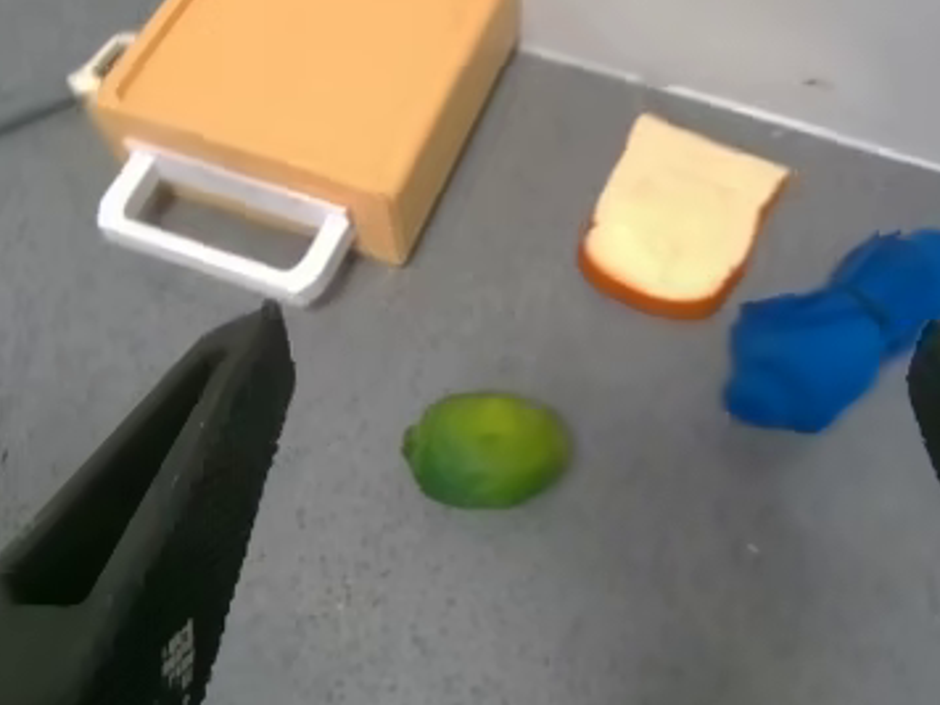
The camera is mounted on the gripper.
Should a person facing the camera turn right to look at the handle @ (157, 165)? yes
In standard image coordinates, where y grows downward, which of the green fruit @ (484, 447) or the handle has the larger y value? the green fruit
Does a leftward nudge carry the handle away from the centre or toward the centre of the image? away from the centre
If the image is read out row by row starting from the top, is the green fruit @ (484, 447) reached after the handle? yes
